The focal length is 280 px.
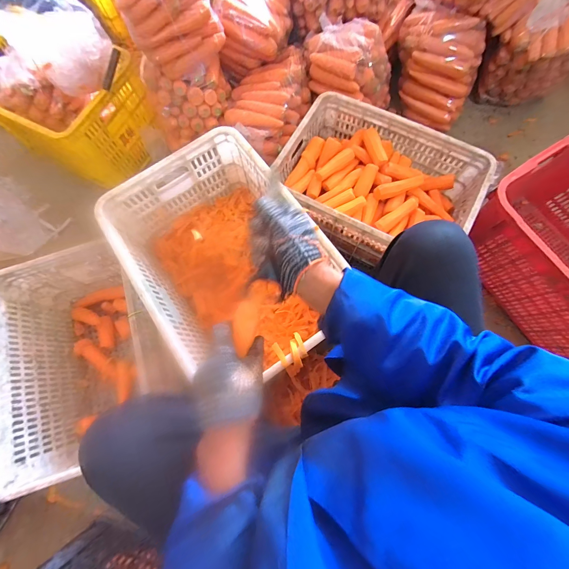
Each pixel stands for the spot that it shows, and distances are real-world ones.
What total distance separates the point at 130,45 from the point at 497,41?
4.166ft

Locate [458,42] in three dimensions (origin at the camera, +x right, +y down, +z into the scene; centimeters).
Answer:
(58.9, -82.1, 94.7)

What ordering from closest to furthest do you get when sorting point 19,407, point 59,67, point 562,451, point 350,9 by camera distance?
point 562,451
point 19,407
point 59,67
point 350,9

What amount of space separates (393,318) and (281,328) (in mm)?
468

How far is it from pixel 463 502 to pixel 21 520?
1.233 metres

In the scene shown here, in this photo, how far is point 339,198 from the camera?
832 millimetres

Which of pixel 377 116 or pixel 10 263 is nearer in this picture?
pixel 377 116

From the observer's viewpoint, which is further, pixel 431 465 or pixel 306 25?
pixel 306 25

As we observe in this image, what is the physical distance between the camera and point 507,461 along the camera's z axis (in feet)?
0.627

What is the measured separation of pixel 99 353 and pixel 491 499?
1029mm

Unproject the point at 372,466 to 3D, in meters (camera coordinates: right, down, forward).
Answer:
(0.074, 0.153, 0.234)

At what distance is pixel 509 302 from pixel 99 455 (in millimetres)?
1081

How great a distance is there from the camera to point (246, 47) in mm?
906

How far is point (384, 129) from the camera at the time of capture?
33.48 inches

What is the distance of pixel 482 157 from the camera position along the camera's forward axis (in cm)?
76.5

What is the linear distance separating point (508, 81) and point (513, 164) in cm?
31.1

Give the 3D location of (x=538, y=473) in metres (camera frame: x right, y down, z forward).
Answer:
(0.164, 0.122, 0.180)

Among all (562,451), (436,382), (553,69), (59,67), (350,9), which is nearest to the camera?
(562,451)

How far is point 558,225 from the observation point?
100.7cm

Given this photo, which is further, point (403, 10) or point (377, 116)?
point (403, 10)

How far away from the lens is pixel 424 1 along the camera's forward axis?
3.199ft

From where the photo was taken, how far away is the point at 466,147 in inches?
30.11

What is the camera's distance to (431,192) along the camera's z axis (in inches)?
34.35
